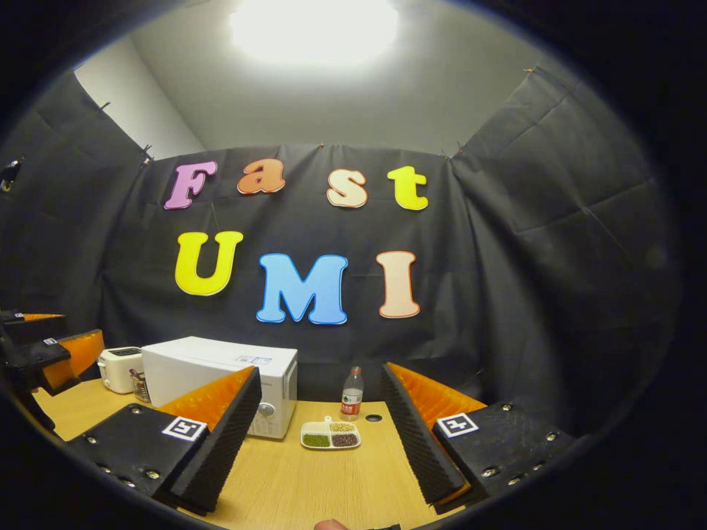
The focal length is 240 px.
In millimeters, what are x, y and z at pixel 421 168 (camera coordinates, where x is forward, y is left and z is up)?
(1084, -364, 556)

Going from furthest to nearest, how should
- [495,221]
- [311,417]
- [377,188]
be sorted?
[377,188] → [495,221] → [311,417]

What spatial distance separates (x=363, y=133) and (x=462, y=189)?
160.9 cm

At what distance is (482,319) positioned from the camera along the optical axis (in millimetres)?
830

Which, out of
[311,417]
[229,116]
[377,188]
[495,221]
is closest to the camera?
[311,417]

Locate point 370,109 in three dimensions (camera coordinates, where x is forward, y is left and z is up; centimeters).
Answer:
(175.5, -22.8, 163.9)

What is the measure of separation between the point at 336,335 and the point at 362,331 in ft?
0.327

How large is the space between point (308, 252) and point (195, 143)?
2309mm

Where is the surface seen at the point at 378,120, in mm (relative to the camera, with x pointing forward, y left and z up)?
(1896, -300, 1589)

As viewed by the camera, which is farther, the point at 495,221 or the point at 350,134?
the point at 350,134

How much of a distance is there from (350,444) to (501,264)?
2.760ft

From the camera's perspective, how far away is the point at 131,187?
2.684ft

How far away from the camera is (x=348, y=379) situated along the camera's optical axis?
0.649m

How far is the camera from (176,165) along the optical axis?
3.029ft

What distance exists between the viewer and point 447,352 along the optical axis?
0.832 metres

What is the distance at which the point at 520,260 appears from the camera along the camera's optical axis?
696 mm

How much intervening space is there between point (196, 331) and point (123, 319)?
455 millimetres

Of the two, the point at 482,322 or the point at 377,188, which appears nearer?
the point at 482,322

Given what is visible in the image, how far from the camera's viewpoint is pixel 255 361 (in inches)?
21.09

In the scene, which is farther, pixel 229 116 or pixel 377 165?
pixel 229 116

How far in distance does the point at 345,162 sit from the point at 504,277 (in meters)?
0.914

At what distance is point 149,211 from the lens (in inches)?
32.86

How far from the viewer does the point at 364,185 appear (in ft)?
3.369
